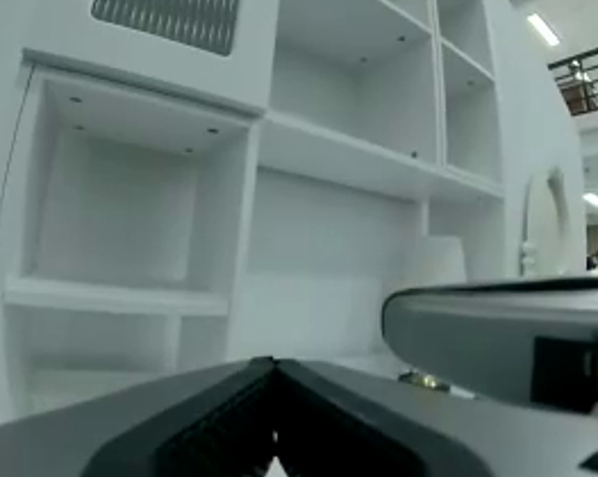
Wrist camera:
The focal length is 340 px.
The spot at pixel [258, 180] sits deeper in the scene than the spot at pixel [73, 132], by 22.3 cm.
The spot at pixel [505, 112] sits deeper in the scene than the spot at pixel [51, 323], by 86.7 cm.
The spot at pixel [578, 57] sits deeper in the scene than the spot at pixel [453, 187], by 308.5 cm.
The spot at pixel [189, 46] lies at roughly 35.4 cm from the camera.
